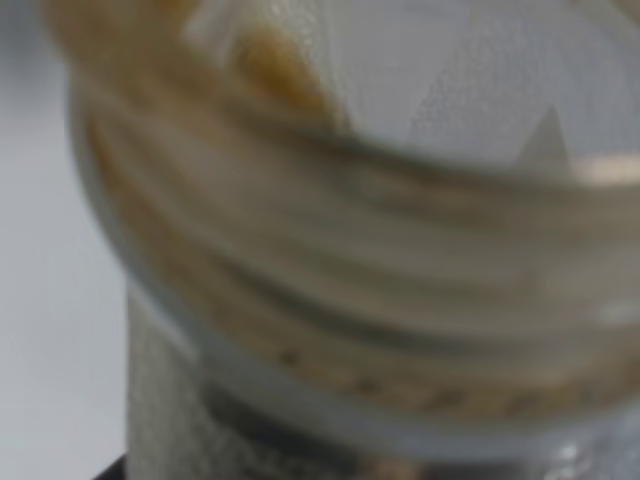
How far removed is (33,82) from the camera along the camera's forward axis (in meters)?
0.205

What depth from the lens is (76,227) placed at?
0.767 feet

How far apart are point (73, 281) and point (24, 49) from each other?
0.088 m

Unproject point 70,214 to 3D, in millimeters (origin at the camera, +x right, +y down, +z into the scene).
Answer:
(-94, -11, 230)

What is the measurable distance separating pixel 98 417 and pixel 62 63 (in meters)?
0.151

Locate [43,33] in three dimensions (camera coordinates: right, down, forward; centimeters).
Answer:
(-9.1, -7.0, 20.2)

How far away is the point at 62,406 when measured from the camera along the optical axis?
249 millimetres

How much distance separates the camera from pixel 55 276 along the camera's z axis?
0.231 m

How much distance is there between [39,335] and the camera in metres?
0.231

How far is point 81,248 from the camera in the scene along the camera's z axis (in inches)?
9.38

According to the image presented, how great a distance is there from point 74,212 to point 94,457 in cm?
11.6

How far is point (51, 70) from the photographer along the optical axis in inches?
8.21

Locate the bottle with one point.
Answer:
[350, 251]

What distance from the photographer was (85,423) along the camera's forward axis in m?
0.263
